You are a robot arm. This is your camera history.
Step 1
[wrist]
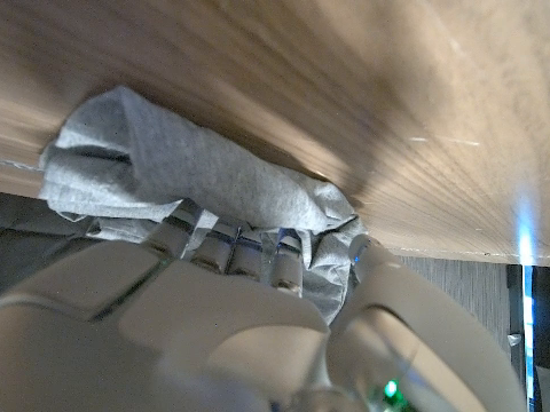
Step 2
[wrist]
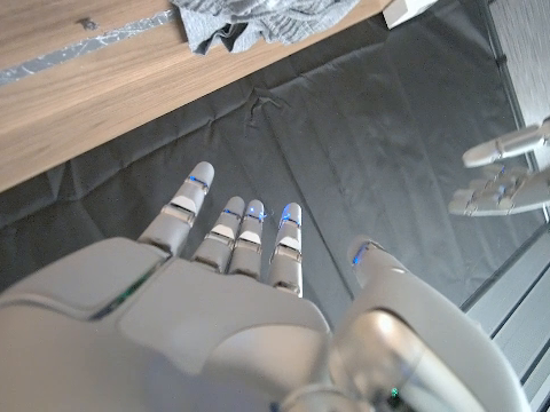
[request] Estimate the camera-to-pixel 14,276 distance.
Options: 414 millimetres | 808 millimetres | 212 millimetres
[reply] 414 millimetres
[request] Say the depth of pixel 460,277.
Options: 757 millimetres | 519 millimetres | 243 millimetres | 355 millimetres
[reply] 757 millimetres
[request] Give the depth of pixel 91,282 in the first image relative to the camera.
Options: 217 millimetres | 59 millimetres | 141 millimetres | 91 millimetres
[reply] 59 millimetres
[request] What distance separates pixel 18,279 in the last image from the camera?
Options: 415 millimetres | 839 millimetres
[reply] 415 millimetres
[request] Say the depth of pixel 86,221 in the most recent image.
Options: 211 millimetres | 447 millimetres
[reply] 447 millimetres
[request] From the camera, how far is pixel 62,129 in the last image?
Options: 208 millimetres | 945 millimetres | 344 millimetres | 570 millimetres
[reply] 344 millimetres
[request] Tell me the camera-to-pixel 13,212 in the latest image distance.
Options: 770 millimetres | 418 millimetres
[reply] 418 millimetres
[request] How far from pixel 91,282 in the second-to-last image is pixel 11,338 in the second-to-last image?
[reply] 15 millimetres
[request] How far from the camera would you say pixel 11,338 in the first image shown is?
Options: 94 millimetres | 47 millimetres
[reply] 47 millimetres
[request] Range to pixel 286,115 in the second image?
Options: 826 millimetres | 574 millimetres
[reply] 574 millimetres
